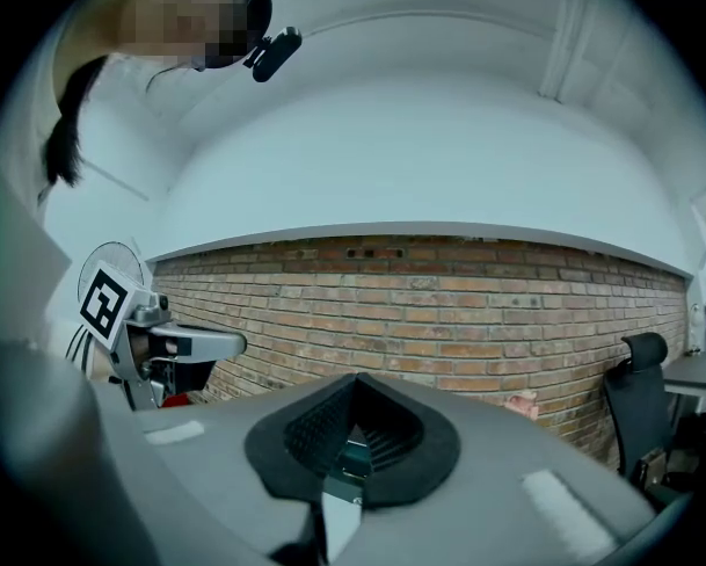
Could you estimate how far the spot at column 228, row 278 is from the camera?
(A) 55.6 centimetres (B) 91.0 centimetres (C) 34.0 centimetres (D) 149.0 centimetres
B
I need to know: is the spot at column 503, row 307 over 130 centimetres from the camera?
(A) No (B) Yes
A
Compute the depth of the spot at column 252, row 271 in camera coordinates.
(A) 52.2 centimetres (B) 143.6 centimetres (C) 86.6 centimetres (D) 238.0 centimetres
C
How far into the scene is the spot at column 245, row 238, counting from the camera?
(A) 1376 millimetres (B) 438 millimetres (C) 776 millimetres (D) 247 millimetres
C
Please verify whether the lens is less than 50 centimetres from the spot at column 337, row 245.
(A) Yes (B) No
B
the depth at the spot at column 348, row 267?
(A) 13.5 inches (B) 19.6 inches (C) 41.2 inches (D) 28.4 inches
D
